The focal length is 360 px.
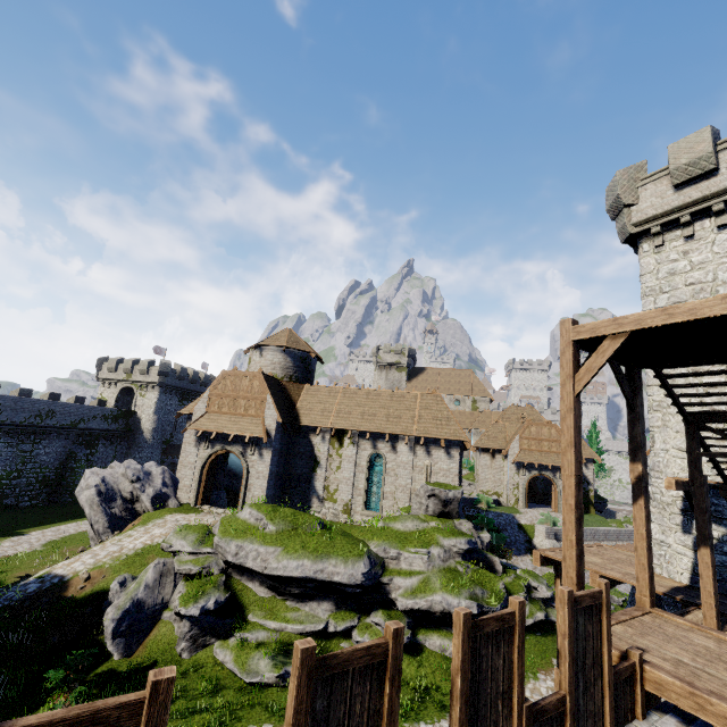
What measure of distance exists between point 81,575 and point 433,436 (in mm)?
19426

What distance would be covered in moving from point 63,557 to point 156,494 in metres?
6.69

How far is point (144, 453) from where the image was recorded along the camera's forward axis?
45312 mm

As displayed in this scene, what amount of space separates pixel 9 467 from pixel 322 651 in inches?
1453

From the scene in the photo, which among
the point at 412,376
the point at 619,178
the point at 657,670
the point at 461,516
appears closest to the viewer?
the point at 657,670

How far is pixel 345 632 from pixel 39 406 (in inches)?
1494

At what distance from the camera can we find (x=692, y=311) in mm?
6055

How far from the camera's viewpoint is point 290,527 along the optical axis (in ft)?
56.7

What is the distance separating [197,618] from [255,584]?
2.51 m

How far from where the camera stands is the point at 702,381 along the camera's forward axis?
1360 centimetres

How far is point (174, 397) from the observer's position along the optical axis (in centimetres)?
5003

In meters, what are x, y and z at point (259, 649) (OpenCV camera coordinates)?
(-4.11, 11.30, 14.38)

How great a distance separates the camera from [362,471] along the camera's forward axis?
25.0 metres

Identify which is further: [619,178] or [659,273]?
[619,178]

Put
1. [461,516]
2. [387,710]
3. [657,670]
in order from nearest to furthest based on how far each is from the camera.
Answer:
[387,710], [657,670], [461,516]

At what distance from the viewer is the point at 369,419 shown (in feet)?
84.2

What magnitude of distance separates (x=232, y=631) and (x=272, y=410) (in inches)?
479

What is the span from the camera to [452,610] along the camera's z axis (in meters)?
16.0

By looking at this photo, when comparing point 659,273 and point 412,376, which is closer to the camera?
point 659,273

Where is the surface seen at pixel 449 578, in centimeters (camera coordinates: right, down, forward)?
(402, 1009, 1703)

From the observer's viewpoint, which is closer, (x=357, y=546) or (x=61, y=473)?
(x=357, y=546)

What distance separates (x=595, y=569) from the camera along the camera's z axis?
12680 millimetres

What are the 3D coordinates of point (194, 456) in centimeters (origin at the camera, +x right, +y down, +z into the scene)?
(-1143, 627, 2462)
